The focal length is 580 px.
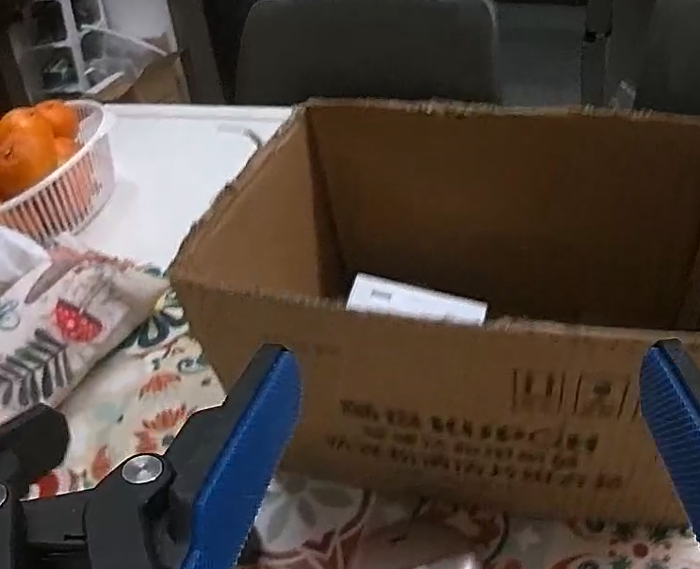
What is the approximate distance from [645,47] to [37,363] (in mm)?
750

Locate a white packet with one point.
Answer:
[417, 298]

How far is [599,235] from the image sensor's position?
0.30 meters

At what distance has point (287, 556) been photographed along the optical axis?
0.28 meters

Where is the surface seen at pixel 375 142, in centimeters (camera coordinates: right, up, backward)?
(1.3, 7.8, -31.6)

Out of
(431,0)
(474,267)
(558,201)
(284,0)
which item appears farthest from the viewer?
(284,0)

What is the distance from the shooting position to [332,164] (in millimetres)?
337

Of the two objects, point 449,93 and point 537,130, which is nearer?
point 537,130

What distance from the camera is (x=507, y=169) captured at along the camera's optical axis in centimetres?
29.6

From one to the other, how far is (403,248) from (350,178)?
2.25 inches

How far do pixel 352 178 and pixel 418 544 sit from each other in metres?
0.20

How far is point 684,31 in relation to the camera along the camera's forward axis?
590 millimetres

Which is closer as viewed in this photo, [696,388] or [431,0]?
[696,388]

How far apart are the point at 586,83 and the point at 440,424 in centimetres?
161.2

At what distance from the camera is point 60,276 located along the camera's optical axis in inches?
15.32

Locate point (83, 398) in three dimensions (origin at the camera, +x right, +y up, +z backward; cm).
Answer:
(-19.5, -8.6, -38.5)

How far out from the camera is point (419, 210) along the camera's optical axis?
337 millimetres

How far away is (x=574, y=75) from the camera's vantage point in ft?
7.14
